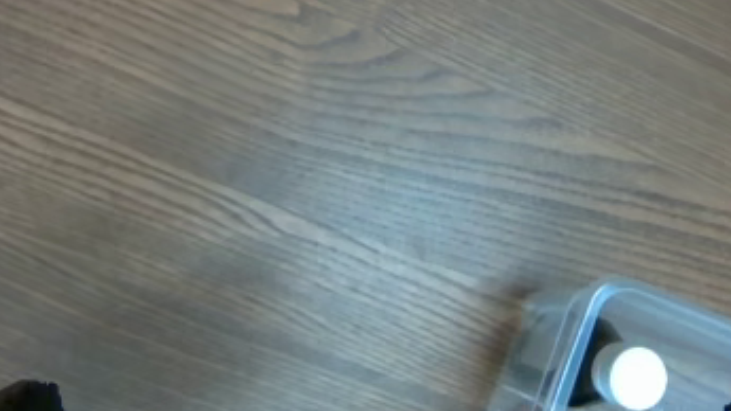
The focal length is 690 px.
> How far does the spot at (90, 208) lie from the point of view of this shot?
approx. 39.5 centimetres
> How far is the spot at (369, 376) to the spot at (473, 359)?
approx. 6.6 centimetres
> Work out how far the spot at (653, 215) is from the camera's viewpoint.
approx. 45.9 centimetres
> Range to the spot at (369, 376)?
approx. 41.8 centimetres
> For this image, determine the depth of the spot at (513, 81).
approx. 44.6 centimetres
